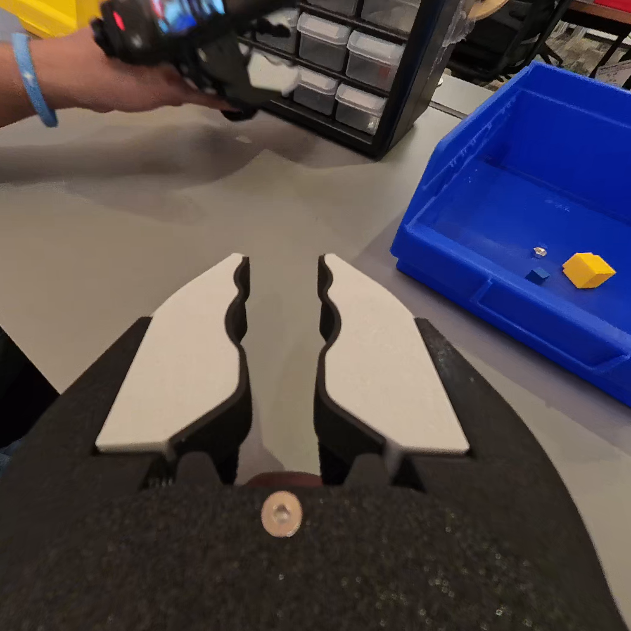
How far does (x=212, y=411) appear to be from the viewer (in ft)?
0.224

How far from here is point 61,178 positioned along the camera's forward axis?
0.255m

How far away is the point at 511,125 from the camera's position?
1.265 ft

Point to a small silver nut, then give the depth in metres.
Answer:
[540,251], 0.315 metres

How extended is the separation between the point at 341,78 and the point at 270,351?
0.985 feet

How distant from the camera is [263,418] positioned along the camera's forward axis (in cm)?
18.6

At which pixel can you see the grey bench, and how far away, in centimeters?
(155,230), 24.4 centimeters

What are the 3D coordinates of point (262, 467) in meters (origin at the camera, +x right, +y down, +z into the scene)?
(-0.028, 0.074, 0.173)

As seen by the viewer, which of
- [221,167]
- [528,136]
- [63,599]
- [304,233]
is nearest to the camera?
[63,599]

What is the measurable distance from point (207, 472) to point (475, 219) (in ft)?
1.143

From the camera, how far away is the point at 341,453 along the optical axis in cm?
7.8

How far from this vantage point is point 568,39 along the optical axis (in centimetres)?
408.9

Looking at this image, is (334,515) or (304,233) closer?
(334,515)

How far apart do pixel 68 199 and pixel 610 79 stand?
254.4cm

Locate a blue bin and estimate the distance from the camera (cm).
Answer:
[447,256], 22.1 cm

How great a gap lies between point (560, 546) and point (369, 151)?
1.222ft

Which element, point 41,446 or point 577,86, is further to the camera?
point 577,86

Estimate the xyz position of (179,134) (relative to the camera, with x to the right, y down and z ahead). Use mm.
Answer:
(-148, -196, 326)

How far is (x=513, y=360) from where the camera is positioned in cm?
24.5

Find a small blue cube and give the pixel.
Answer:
[537, 275]

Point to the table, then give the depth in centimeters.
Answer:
(189, 213), 26.3 centimeters

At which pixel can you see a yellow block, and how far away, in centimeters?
(589, 270), 28.9 centimeters

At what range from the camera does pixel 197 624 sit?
4.2cm
